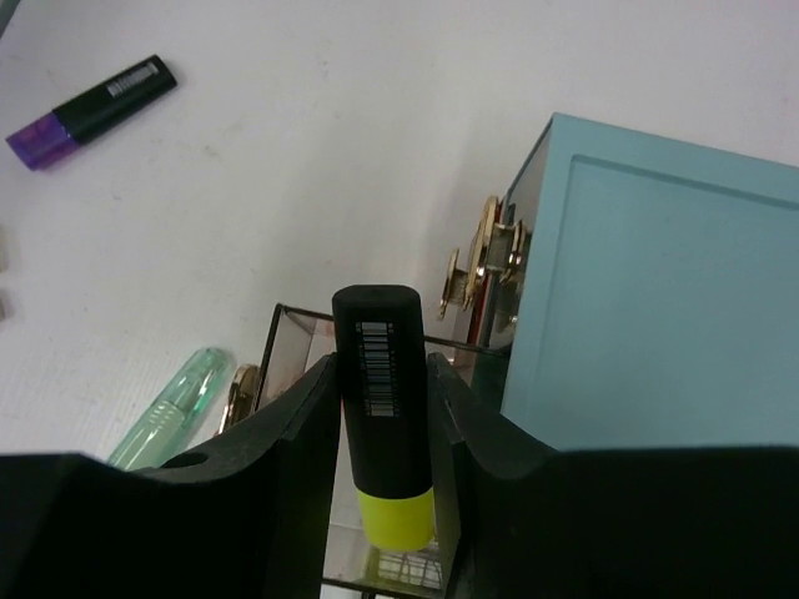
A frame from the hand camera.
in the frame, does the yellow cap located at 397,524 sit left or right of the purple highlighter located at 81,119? Right.
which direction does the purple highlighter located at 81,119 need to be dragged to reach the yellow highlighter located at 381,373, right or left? Right.
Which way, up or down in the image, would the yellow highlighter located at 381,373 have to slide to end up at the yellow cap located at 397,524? Down.
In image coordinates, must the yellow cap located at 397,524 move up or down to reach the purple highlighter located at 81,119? Up.
